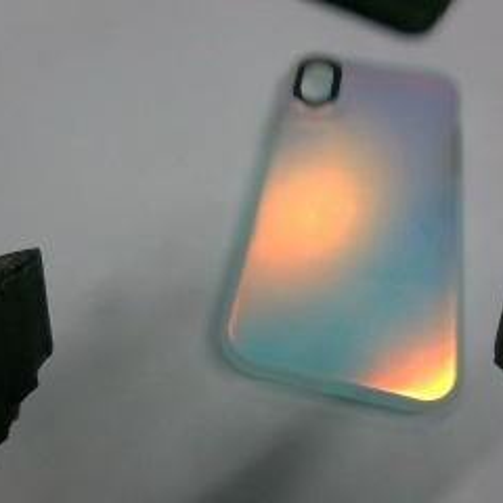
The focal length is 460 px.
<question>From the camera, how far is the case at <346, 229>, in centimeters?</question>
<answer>17.3 centimeters.</answer>
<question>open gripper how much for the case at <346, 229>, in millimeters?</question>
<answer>78 millimeters.</answer>
